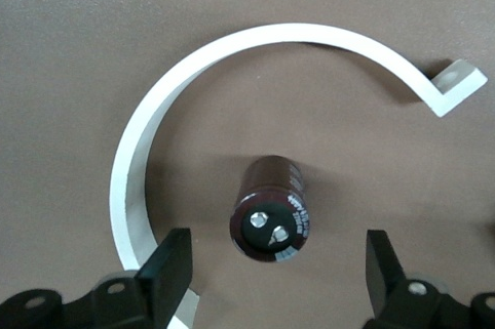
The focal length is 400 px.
Q: Toward which side edge of the image should the white curved bracket be moved to line up with the gripper?
(A) left
(B) right
A: B
Q: Direction check: does moving the white curved bracket to the capacitor mean going left or right in the image?
(A) right
(B) left
A: A
Q: What's the vertical direction in the image for the gripper to retreat from the capacitor?
(A) up
(B) down
A: B
